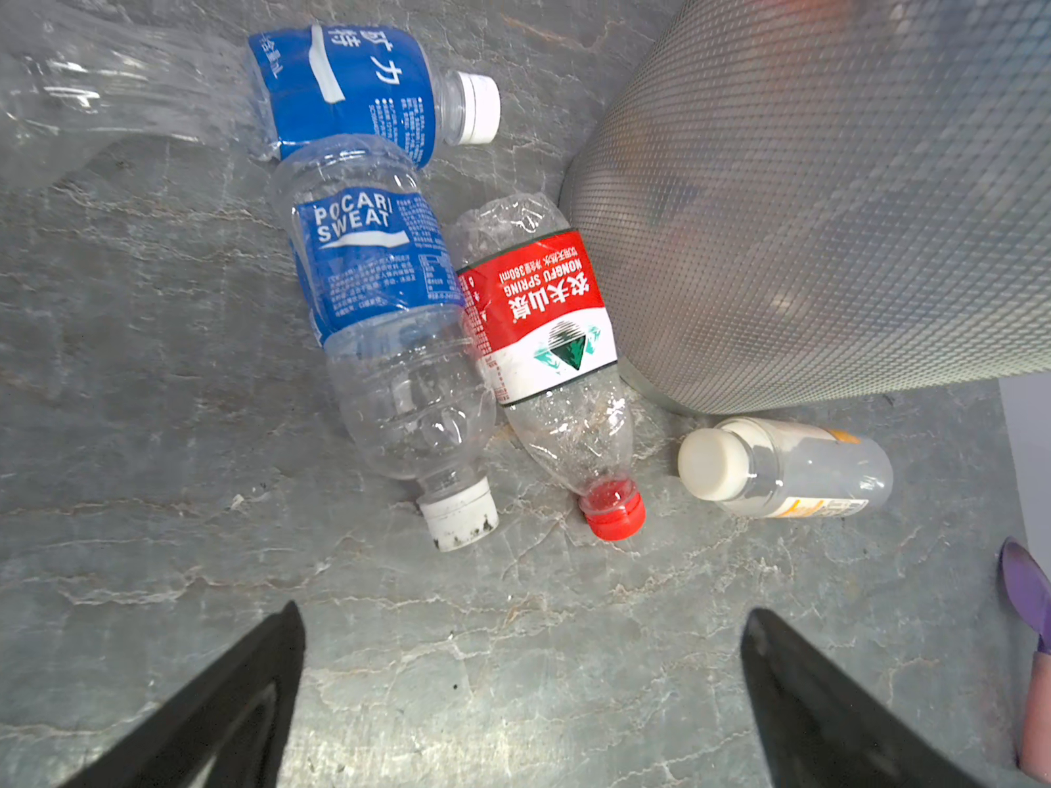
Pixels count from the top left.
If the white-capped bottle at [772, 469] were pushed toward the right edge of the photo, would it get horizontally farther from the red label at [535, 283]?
yes
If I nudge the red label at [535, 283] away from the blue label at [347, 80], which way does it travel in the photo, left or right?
right
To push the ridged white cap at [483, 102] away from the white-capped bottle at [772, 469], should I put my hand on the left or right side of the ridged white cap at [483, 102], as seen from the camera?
right
